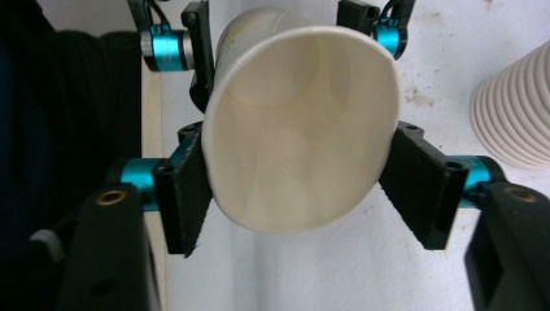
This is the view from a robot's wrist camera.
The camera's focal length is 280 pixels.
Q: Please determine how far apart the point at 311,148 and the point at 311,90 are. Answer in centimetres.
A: 3.0 centimetres
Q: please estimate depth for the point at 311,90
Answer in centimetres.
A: 12.9 centimetres
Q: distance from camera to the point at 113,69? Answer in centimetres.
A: 29.7 centimetres
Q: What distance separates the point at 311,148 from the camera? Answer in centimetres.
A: 11.5 centimetres
